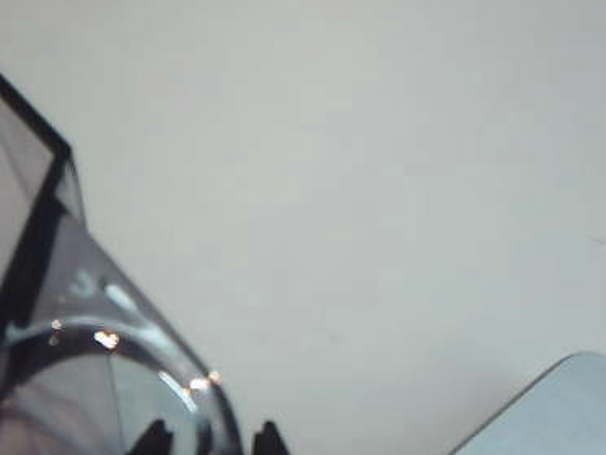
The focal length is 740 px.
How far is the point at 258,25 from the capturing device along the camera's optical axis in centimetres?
28.9

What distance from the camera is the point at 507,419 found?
0.160m

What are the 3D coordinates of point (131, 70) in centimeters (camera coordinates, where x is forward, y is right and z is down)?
(27.1, -6.4, -5.8)

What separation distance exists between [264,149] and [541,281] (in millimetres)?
95

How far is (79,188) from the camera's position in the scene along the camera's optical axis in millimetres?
234

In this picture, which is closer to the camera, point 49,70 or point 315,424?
point 315,424

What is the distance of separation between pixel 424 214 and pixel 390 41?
88 mm

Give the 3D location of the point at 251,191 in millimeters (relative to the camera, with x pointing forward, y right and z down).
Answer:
(232, -16, -11)

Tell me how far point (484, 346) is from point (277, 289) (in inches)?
2.24

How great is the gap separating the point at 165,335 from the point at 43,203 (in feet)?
0.212

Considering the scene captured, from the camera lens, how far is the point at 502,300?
206 millimetres

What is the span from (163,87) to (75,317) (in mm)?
98

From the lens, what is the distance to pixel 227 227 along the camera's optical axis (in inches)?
8.79

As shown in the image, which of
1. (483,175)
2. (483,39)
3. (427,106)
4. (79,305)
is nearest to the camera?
(79,305)

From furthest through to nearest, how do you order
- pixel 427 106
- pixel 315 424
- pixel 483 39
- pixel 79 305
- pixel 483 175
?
pixel 483 39, pixel 427 106, pixel 483 175, pixel 79 305, pixel 315 424

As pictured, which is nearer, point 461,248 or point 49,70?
point 461,248

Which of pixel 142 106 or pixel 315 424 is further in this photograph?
pixel 142 106

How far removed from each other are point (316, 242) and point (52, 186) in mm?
87

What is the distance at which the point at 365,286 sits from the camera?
0.688ft

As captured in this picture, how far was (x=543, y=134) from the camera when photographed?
24.8 cm

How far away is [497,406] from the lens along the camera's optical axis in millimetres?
187

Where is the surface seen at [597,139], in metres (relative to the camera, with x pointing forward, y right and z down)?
(0.247, 0.097, -0.029)

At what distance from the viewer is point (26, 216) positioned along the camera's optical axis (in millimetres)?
225
